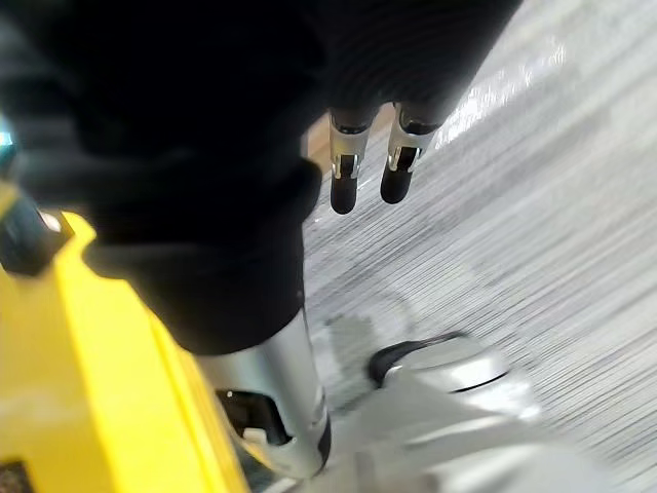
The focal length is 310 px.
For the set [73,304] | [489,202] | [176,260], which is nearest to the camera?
[176,260]

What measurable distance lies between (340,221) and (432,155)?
0.208m

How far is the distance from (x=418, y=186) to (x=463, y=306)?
8.95 inches

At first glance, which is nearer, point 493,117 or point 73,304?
point 73,304

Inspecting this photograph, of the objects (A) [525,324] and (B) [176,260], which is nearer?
(B) [176,260]

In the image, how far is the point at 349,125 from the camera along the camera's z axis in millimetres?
127

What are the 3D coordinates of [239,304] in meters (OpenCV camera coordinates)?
(-0.019, 0.011, 0.074)

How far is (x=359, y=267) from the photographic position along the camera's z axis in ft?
1.869

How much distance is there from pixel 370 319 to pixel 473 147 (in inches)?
14.21

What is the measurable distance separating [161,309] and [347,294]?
50.4 cm

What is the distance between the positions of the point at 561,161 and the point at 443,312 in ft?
1.048

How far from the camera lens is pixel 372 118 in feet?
0.406

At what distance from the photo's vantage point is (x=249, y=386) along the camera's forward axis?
93 mm

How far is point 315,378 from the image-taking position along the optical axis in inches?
4.16

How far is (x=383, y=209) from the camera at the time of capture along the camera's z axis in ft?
1.899

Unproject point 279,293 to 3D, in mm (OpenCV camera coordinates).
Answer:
(-10, 9, 77)

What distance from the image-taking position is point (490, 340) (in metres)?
0.501

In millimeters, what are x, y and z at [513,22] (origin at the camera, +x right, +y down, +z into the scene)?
(365, -441, 573)

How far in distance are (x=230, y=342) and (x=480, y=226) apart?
1.798 ft

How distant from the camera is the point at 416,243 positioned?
0.553 meters

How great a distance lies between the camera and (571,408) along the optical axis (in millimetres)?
475

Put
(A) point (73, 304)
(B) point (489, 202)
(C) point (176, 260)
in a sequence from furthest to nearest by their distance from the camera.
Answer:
(B) point (489, 202), (A) point (73, 304), (C) point (176, 260)

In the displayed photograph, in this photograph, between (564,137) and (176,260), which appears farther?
(564,137)
